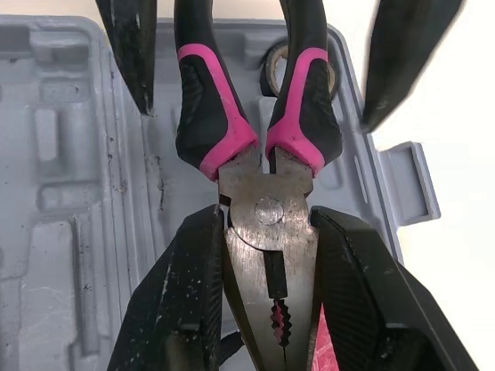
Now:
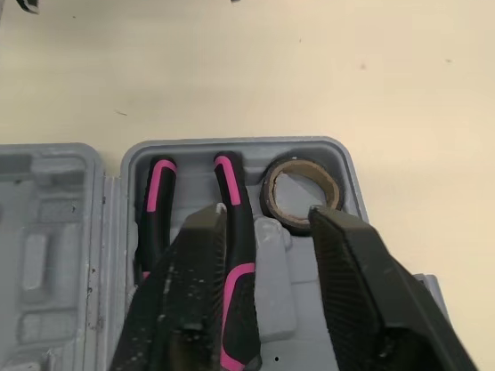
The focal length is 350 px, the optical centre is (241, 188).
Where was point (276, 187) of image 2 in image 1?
[276, 70]
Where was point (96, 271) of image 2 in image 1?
[114, 140]
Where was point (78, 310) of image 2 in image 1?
[101, 175]
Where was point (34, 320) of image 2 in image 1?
[52, 192]
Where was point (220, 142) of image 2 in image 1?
[222, 23]
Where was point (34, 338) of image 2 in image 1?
[58, 205]
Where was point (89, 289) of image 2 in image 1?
[109, 156]
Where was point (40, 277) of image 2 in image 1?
[54, 150]
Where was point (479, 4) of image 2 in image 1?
out of view
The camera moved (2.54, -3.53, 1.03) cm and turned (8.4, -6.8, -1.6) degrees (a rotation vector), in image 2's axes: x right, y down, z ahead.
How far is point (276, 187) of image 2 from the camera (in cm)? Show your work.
Match in image 1: (276, 70)
Lens distortion: small
With the camera's turn undone = (276, 70) rotated by (-8.4, 6.8, 1.6) degrees = (319, 125)
Disparity in y = 125 - 187 = -62 px
Pixels from centre = 125 - 188 = -63 px
Depth = (focal length × move down - pixels from centre × move ahead) / disparity = (350 × (-3.53) - (-63) × 1.03) / (-62) = (-1235.5 - (-64.89)) / (-62) = -1170.61 / (-62) = 18.9 cm
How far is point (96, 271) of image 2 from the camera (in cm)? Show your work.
Match in image 1: (114, 140)
Lens distortion: small
With the camera's turn undone = (114, 140) rotated by (-8.4, 6.8, 1.6) degrees = (161, 190)
Disparity in y = 190 - 271 = -81 px
Pixels from centre = 190 - 188 = 2 px
Depth = (focal length × move down - pixels from centre × move ahead) / disparity = (350 × (-3.53) - 2 × 1.03) / (-81) = (-1235.5 - 2.06) / (-81) = -1237.56 / (-81) = 15.3 cm
